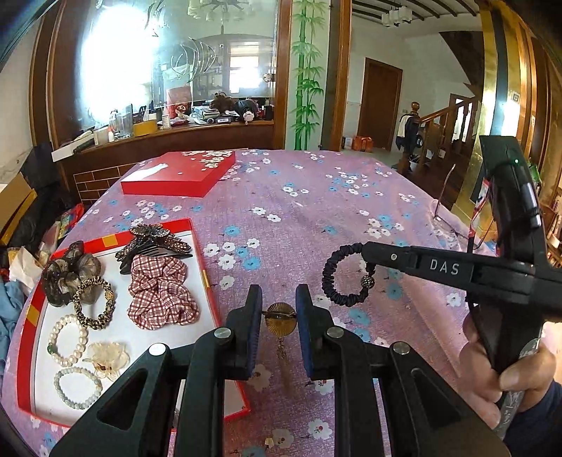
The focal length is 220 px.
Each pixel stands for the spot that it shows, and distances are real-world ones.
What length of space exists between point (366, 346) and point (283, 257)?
21.7 centimetres

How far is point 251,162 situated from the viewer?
1.965ft

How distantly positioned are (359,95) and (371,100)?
0.305 m

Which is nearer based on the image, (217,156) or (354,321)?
(354,321)

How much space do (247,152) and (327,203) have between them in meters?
0.374

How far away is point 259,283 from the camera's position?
0.247m

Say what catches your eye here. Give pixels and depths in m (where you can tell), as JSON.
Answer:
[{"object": "pink flowered tablecloth", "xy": [316, 210], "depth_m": 0.390}, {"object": "red tray", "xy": [199, 260], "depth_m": 0.246}, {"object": "gold fan-shaped brooch", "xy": [278, 322], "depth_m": 0.116}, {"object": "red box lid", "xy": [179, 172], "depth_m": 0.436}, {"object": "checked scrunchie", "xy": [162, 295], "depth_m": 0.175}, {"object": "black hair tie", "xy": [342, 279]}]

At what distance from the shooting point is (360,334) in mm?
191

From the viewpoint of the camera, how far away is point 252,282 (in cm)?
24.7

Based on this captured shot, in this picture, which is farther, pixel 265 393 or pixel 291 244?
pixel 291 244

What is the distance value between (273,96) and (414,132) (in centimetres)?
241.7

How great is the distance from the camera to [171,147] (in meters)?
0.739

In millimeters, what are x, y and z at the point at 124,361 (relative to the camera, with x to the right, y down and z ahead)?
(-143, 117, 135)

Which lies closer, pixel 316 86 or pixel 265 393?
pixel 265 393

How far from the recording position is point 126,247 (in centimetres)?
22.5

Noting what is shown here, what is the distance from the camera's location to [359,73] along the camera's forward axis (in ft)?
10.760

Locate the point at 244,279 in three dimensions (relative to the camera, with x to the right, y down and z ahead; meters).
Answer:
(-0.041, 0.052, 0.251)

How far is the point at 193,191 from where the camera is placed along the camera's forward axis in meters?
0.409
